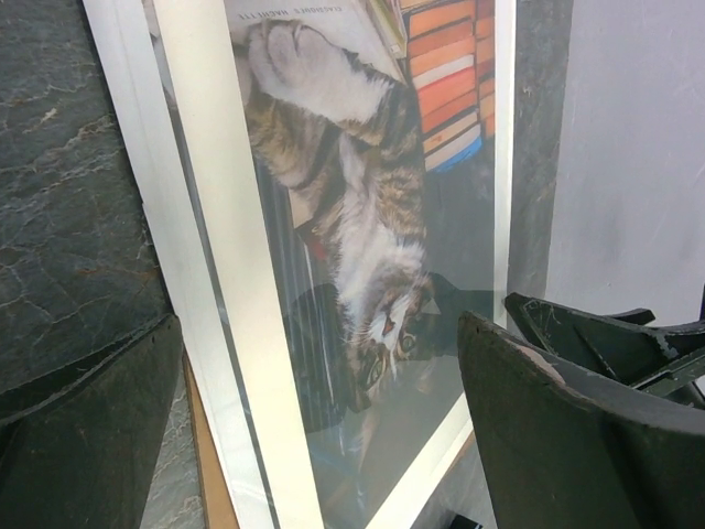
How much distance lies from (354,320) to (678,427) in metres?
0.169

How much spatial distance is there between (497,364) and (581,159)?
503 millimetres

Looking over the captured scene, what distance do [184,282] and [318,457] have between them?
0.121 meters

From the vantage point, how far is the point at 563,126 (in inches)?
21.13

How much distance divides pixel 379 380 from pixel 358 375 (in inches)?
0.93

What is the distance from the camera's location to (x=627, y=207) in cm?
53.3

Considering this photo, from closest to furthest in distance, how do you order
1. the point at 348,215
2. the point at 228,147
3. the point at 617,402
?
the point at 617,402, the point at 228,147, the point at 348,215

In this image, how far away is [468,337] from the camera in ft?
0.456

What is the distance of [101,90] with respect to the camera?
117mm

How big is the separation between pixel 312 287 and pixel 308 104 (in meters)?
0.073

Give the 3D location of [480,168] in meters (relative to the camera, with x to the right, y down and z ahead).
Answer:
(0.088, -0.067, 0.336)

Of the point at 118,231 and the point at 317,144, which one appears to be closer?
the point at 118,231

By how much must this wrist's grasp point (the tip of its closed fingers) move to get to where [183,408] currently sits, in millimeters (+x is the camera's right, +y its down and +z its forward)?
(-45, 28, 4)

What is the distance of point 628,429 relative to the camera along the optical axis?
0.068 m

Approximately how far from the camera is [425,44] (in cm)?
24.6

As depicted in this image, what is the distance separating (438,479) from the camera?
0.361 metres

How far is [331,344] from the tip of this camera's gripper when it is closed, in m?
0.070

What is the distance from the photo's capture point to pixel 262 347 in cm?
17.9

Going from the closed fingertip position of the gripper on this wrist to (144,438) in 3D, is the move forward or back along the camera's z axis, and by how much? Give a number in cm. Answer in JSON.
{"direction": "back", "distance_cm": 3.5}

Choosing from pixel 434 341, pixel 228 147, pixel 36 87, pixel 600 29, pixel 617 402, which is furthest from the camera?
pixel 600 29

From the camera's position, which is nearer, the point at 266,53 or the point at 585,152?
the point at 266,53

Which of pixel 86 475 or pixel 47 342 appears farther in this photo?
pixel 47 342

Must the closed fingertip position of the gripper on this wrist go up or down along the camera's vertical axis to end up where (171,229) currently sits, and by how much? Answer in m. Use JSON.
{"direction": "up", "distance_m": 0.029}

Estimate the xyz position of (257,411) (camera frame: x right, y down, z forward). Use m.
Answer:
(-0.037, 0.057, 0.182)

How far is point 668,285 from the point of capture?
1.737 ft

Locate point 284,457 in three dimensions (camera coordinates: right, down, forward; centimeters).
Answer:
(-2.9, 8.2, 20.0)

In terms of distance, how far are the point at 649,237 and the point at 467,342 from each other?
1.593ft
